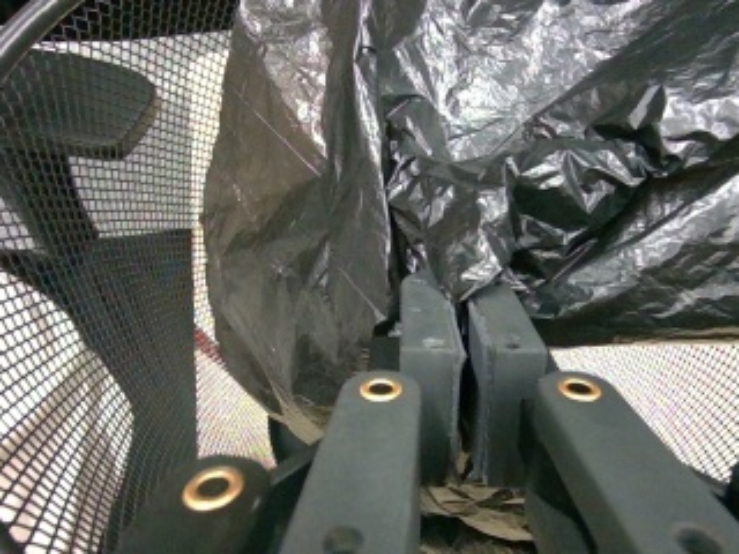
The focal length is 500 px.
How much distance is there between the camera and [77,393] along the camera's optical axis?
0.37 meters

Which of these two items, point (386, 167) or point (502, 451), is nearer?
point (502, 451)

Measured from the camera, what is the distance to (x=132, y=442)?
39.1 cm

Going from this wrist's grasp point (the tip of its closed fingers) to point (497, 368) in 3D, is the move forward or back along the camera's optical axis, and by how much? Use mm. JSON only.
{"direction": "back", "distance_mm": 28}

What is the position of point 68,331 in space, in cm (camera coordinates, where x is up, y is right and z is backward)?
(-4.2, -23.0, -40.0)

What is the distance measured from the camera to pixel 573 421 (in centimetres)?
6.6

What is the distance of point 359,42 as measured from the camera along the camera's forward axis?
0.15 metres

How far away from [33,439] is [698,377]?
0.47 m

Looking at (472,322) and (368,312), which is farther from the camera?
(368,312)

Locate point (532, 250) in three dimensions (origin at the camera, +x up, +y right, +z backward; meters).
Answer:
(0.007, 0.041, -0.124)

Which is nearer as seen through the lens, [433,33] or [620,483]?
[620,483]

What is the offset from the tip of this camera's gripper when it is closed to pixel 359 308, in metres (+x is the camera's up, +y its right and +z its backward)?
(0.001, -0.020, -0.016)

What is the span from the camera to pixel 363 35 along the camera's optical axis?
14.7cm

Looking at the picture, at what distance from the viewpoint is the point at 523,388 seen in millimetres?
84

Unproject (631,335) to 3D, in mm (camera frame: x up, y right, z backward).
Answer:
(-15, 66, -122)

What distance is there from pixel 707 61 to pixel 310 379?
0.14 metres

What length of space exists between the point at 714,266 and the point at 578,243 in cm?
3.1

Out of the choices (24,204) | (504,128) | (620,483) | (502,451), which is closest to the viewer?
(620,483)

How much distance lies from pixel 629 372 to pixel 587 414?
359 mm

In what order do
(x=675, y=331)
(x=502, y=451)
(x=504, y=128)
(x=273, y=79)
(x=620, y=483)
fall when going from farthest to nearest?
(x=273, y=79) → (x=504, y=128) → (x=675, y=331) → (x=502, y=451) → (x=620, y=483)

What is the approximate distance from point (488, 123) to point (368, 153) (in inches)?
1.40

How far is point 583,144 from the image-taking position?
0.12 m

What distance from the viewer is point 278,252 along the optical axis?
6.42 inches

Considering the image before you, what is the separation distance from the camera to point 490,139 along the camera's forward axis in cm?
13.7

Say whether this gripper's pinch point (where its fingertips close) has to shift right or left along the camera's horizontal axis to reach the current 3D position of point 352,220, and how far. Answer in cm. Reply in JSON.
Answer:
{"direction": "left", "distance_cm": 2.2}

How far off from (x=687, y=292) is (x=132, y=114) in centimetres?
42.4

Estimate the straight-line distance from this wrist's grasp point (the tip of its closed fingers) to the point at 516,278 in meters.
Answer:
0.03
